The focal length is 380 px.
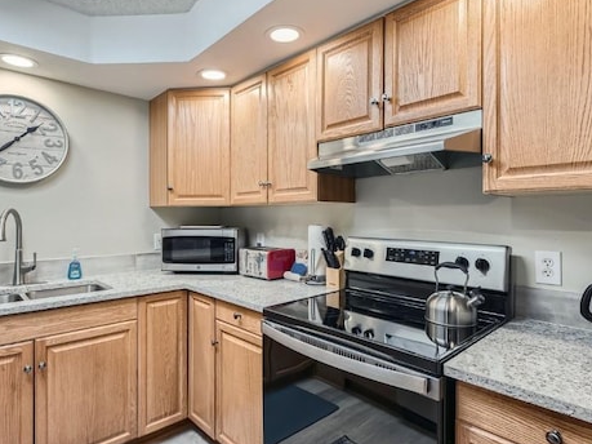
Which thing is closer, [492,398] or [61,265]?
[492,398]

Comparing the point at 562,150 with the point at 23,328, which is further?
the point at 23,328

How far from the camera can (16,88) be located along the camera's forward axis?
6.97 feet

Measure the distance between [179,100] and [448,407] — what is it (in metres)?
2.23

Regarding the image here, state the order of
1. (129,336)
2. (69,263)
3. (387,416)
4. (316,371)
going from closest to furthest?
(387,416)
(316,371)
(129,336)
(69,263)

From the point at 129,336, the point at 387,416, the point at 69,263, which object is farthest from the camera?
the point at 69,263

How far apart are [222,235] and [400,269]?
3.79 feet

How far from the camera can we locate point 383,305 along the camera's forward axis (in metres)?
1.66

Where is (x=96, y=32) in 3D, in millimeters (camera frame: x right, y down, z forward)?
(-1085, -1024, 2026)

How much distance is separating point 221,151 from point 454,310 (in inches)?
64.5

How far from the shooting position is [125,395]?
1929mm

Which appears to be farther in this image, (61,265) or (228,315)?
(61,265)

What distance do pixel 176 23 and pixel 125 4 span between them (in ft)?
0.84

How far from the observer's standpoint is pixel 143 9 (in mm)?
1981

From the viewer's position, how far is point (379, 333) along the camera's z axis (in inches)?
50.3

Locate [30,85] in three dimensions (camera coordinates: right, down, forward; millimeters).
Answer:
(-1548, -793, 2172)

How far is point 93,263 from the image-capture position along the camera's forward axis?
240 cm

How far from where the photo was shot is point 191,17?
1981 millimetres

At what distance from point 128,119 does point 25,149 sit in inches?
26.1

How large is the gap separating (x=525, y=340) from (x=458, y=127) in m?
0.72

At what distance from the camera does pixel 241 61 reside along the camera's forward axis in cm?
204

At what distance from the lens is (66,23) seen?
6.35 ft

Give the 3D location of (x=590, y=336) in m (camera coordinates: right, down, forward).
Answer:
(0.94, 0.36, 1.25)
